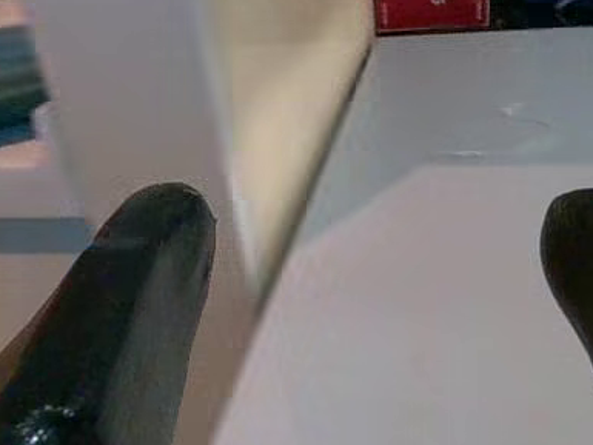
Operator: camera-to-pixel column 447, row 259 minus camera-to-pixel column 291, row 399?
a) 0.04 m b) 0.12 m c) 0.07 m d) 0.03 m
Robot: c
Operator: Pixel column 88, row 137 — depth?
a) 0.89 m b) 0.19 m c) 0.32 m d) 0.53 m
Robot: c
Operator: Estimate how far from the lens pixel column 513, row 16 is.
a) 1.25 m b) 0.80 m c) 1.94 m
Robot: b
